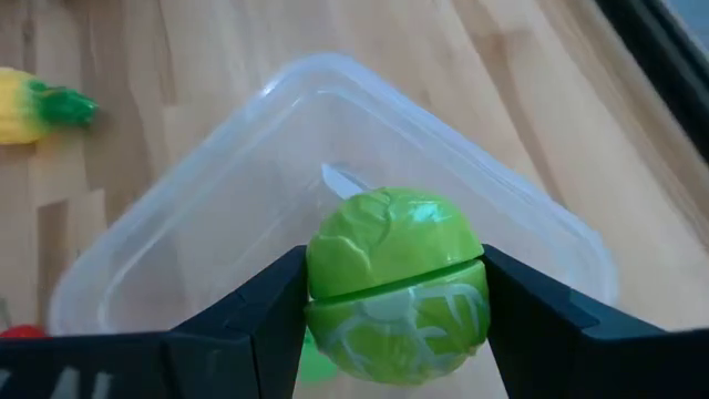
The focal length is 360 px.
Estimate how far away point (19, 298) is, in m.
0.21
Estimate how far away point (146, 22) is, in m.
0.28
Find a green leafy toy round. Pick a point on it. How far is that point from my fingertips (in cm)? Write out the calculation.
Where the fingertips would meet: at (395, 261), depth ≈ 10.9 cm
Green leafy toy round: at (397, 310), depth ≈ 7.8 cm
Forward = object depth − fingertip depth = 7.8 − 10.9 = -3.1 cm
Right of the fingertips ≈ -0.3 cm
Down from the fingertips ≈ 0.5 cm
Straight-line distance = √(forward² + right² + down²) = √((-3.1)² + (-0.3)² + 0.5²) = 3.2 cm
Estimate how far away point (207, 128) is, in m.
0.24
